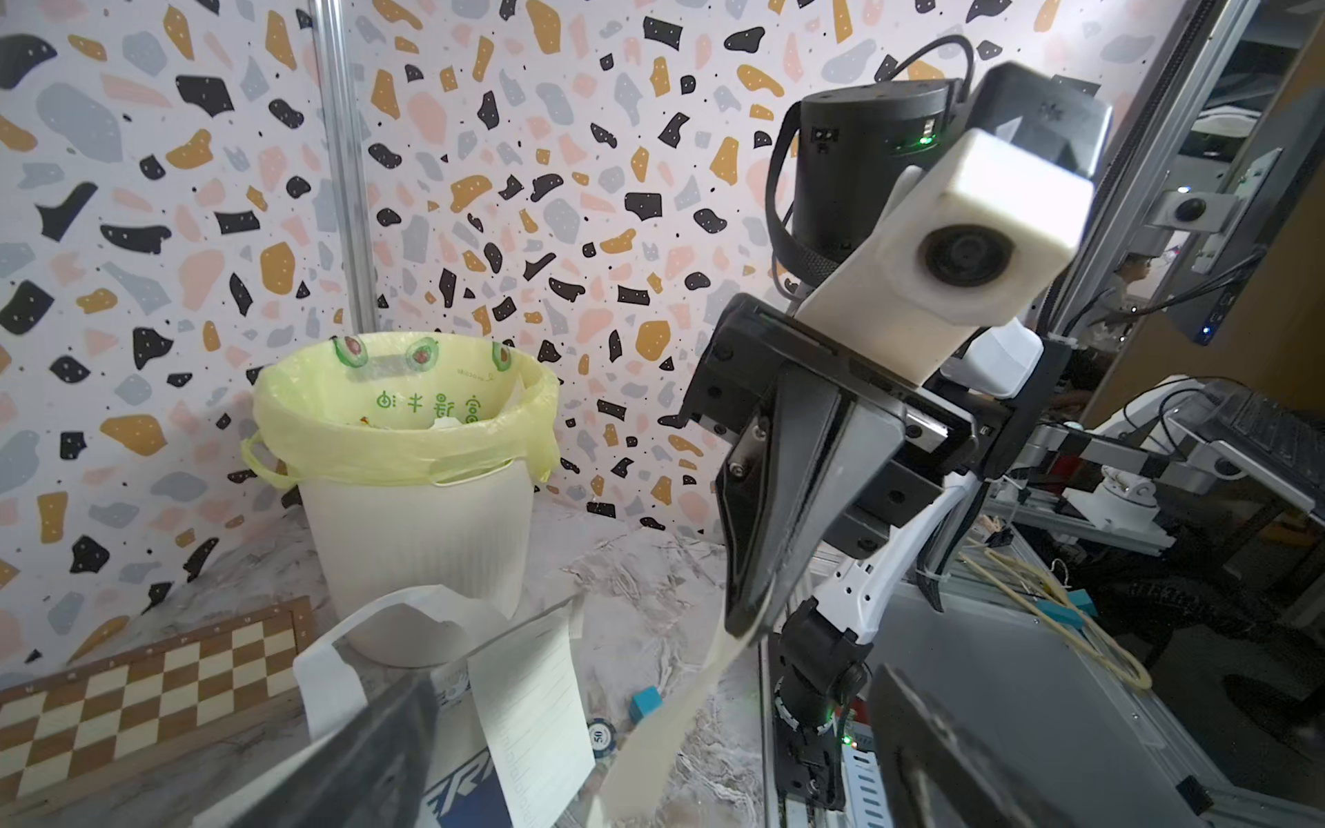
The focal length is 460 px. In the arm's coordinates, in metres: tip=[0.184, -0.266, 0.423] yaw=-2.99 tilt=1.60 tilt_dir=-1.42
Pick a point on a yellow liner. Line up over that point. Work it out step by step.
Yellow liner: at (415, 458)
Going straight down, the gripper lands: below the image
Gap right in the image ≈ -0.188 m
Gap up in the image ≈ 0.286 m
Image right, in the arm's axes = (cos(yaw), sin(yaw)) = (cos(-2.99), sin(-2.99)) = (-0.989, -0.151)
Image up, in the arm's axes = (-sin(yaw), cos(yaw)) = (0.151, -0.989)
Move = gap right × image right + gap up × image up = -0.188 × (-0.989, -0.151) + 0.286 × (0.151, -0.989) = (0.229, -0.254) m
Target = tip + move = (0.184, -0.266) + (0.229, -0.254) = (0.413, -0.520) m
Distance to move = √(0.229² + (-0.254)²) = 0.342 m
Lined up before moving (within 0.02 m)? 0.342 ≥ 0.02, so no
